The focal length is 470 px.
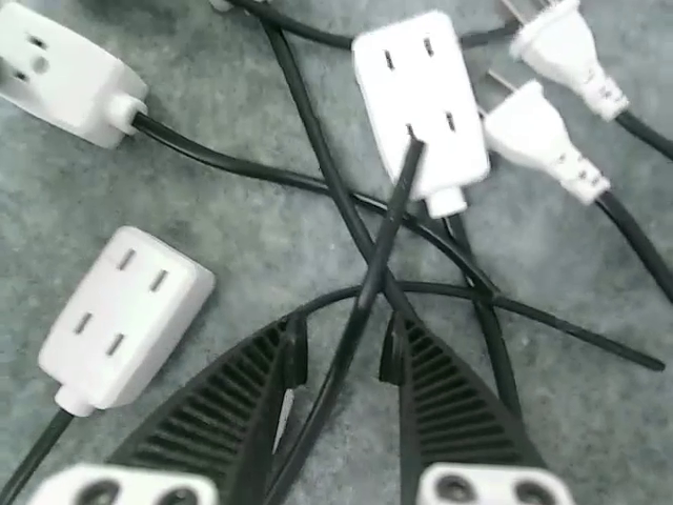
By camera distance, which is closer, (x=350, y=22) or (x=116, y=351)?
(x=116, y=351)

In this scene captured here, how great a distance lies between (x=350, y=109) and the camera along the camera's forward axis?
0.163m

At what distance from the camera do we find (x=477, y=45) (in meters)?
0.162

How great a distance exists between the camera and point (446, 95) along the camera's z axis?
0.454ft

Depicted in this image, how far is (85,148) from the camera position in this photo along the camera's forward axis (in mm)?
168

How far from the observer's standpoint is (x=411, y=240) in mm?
156

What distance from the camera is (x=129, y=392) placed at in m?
0.140

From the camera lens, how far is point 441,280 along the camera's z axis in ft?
0.504

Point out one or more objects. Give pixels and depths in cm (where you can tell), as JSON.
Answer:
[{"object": "black cord", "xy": [375, 267]}, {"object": "white plug", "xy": [536, 132], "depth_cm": 14.2}, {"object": "multi-outlet tap", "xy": [421, 95], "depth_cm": 13.9}]

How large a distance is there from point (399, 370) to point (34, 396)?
12.7 centimetres

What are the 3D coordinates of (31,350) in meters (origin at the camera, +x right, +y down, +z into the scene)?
(-0.106, 0.033, 0.160)

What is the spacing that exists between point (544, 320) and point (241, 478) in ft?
0.340

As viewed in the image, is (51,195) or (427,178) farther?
(51,195)

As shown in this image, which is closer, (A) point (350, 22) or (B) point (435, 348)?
(B) point (435, 348)

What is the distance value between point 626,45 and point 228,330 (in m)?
0.163

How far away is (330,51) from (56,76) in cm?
8.9

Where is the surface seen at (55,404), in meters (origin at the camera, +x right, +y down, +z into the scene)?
(-0.097, 0.050, 0.157)

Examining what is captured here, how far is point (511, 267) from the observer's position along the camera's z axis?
0.500ft
